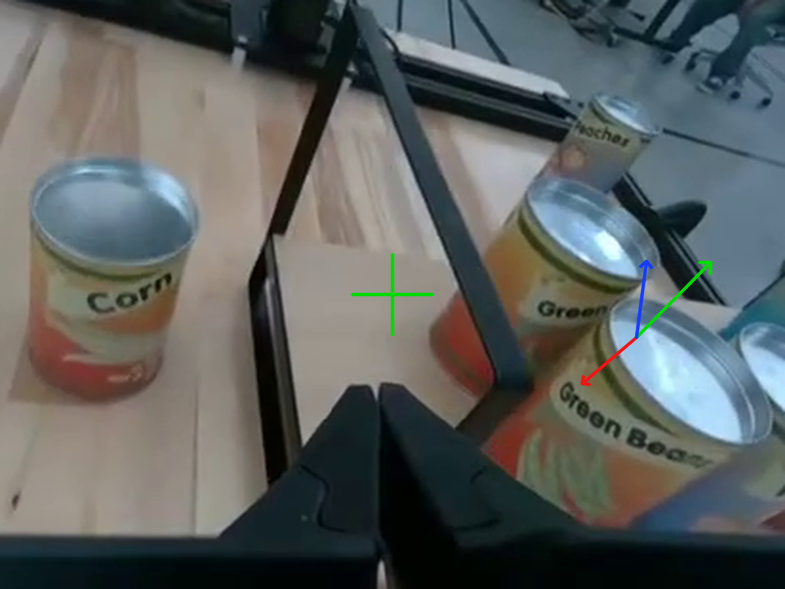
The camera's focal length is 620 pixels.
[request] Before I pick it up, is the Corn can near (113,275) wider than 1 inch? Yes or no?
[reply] yes
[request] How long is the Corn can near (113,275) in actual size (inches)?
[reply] 4.5
